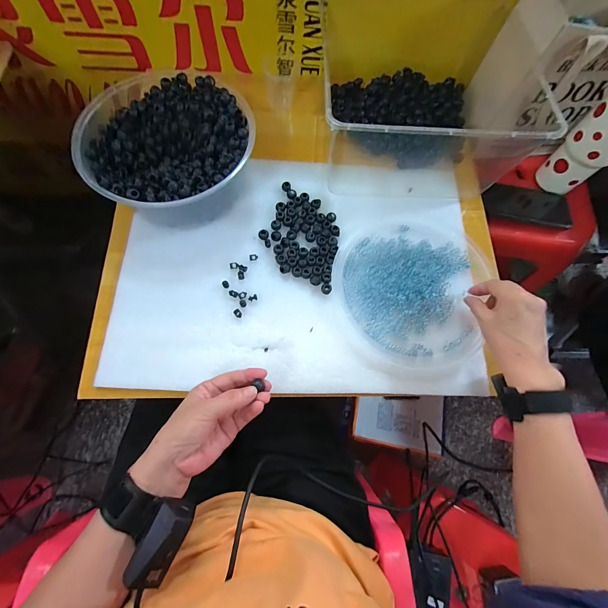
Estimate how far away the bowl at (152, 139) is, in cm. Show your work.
Endpoints: (71, 144), (254, 144)
Physical size ≈ 27.9 cm
Size in pixels = 254 − 71 = 183 px
Focal length ≈ 310 px
Distance = focal length × physical size ÷ size in pixels = 310 × 27.9 ÷ 183 = 47.3 cm
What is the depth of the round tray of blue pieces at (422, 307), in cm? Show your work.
Endpoints: (333, 275), (493, 275)
Physical size ≈ 24.5 cm
Size in pixels = 493 − 333 = 160 px
Distance = focal length × physical size ÷ size in pixels = 310 × 24.5 ÷ 160 = 47.5 cm
